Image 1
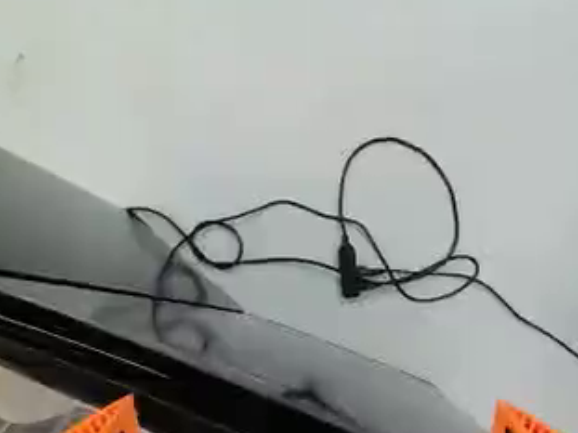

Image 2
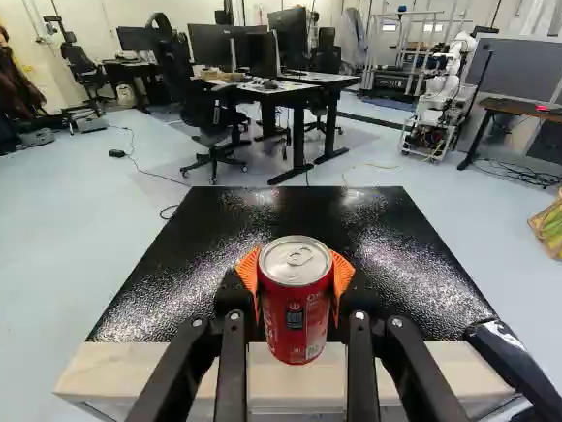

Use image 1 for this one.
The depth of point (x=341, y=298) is 102.9 cm.
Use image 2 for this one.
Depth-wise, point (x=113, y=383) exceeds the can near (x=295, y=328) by 4.4 cm.
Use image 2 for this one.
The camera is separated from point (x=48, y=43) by 423.1 cm.
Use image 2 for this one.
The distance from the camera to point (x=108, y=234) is 167.5 cm.
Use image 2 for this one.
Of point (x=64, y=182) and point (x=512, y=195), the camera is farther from point (x=64, y=182).
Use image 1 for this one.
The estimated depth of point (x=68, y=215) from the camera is 66.2 cm.
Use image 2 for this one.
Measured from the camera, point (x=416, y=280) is 29.2 cm away.
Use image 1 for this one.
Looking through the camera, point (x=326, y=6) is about 123.0 cm away.
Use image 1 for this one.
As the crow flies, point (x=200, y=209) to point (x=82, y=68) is 51.3 cm.
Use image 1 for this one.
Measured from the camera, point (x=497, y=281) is 97.7 cm away.
